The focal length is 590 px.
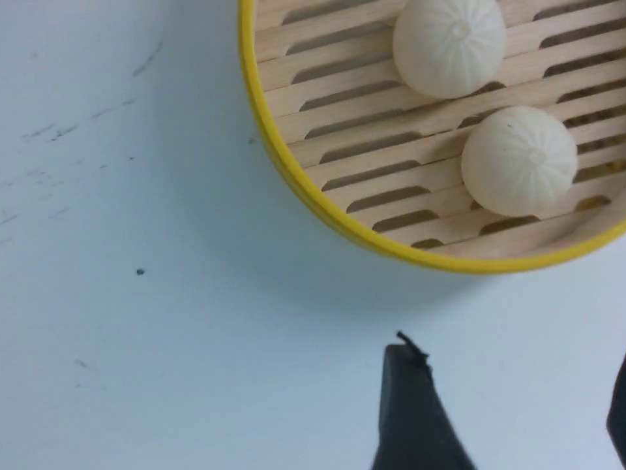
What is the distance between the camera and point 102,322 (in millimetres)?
310

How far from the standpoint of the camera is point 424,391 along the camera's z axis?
0.321 ft

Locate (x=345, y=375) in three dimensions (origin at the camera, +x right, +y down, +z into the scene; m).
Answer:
(0.018, 0.076, 0.318)

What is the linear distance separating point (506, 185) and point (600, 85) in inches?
2.99

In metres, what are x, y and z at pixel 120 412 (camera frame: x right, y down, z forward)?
(-0.104, 0.096, 0.315)

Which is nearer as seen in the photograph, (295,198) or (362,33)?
(362,33)

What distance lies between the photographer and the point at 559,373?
0.322 m

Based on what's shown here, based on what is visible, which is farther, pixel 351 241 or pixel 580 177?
pixel 351 241

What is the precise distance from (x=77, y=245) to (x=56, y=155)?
4.8cm

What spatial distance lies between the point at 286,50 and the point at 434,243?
112 millimetres

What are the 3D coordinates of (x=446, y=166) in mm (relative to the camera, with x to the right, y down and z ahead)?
(62, -32, 278)

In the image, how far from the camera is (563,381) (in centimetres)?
32.3

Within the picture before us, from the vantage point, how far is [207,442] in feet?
1.042

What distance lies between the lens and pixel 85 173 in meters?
0.302

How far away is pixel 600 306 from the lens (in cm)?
32.0

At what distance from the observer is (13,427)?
0.313m

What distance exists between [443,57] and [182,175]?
0.142 metres

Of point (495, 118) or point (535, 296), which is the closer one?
point (495, 118)

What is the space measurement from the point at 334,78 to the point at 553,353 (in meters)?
0.187

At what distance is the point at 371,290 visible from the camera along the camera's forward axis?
31.5 cm

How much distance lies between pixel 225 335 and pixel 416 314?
0.103 meters
